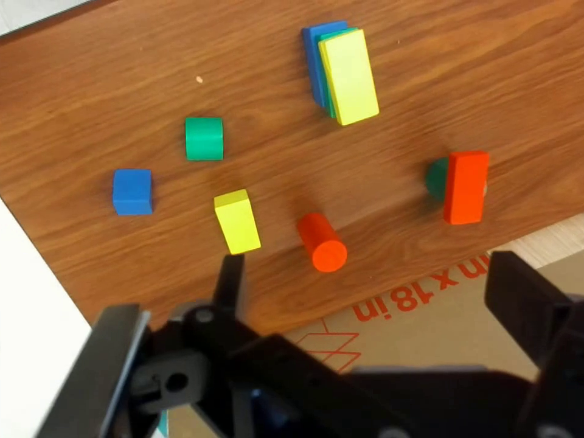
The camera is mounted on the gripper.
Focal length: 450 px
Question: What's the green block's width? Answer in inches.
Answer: 1.1 in

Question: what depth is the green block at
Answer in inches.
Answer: 13.7 in

